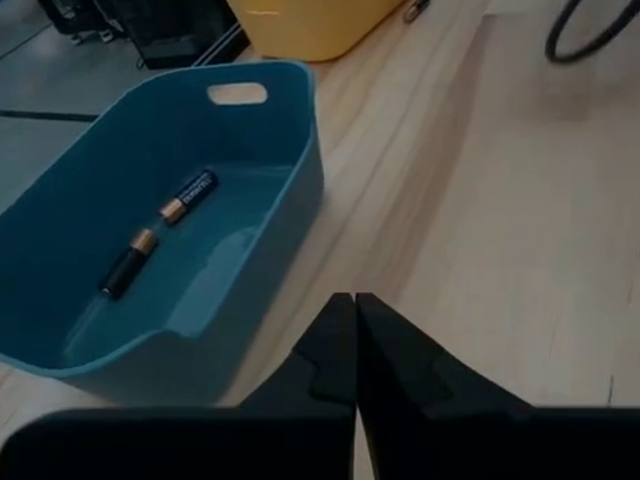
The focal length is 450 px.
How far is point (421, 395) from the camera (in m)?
0.060
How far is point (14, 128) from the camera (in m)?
2.780
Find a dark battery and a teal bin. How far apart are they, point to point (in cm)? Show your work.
Dark battery: at (197, 189), depth: about 31.9 cm
Teal bin: at (148, 348), depth: about 16.2 cm
Gap across the image: about 7.7 cm
Depth gap = 31.9 - 16.2 = 15.7 cm
Straight-line distance = sqrt(gap across the image^2 + depth gap^2) = sqrt(7.7^2 + 15.7^2) = 17.5 cm
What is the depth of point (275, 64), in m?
0.262
